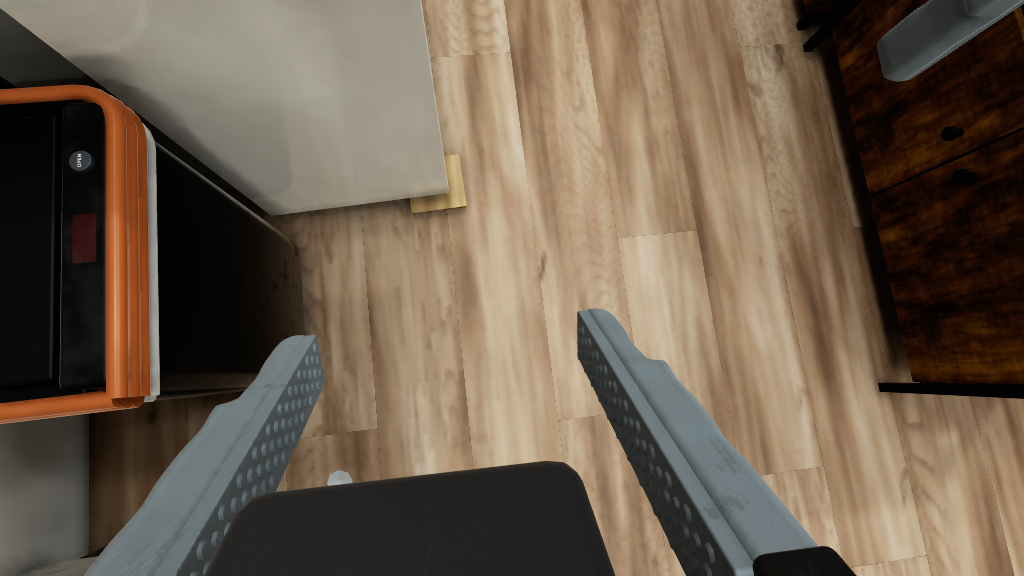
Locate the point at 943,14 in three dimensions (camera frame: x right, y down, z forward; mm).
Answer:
(140, -89, 170)

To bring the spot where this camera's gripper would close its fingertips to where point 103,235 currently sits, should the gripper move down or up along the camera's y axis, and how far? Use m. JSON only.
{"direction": "up", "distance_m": 0.071}

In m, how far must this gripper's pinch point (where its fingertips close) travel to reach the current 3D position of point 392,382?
0.988

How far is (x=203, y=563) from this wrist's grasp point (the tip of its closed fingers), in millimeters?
90

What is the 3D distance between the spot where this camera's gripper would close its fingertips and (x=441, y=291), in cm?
99.0

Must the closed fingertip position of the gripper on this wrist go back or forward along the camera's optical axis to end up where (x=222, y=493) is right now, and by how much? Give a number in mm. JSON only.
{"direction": "back", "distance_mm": 72}

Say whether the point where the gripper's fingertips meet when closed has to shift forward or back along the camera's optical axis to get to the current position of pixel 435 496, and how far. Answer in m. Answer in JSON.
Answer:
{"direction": "back", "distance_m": 0.121}

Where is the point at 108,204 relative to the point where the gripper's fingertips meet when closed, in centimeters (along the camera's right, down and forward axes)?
(-39.0, -10.3, 36.3)

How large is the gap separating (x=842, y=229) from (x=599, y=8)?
79.3 centimetres

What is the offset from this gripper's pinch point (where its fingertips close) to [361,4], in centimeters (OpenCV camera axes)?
(-14.1, -32.1, 39.0)

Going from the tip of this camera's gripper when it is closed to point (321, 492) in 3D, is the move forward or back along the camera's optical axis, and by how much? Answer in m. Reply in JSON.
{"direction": "back", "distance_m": 0.120}

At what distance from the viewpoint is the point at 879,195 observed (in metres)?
1.128

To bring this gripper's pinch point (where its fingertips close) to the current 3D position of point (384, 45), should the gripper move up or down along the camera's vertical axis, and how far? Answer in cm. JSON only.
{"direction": "up", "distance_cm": 31.1}

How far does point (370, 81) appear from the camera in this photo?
0.698 metres

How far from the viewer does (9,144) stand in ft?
1.754

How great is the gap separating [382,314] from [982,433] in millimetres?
1374

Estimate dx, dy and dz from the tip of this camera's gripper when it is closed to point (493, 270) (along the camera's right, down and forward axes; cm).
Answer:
(-2.2, -5.8, 99.6)

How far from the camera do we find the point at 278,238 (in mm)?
1009

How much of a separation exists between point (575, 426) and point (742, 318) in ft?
1.490

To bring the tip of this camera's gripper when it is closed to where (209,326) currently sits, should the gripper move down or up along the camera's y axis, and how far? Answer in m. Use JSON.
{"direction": "down", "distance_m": 0.034}
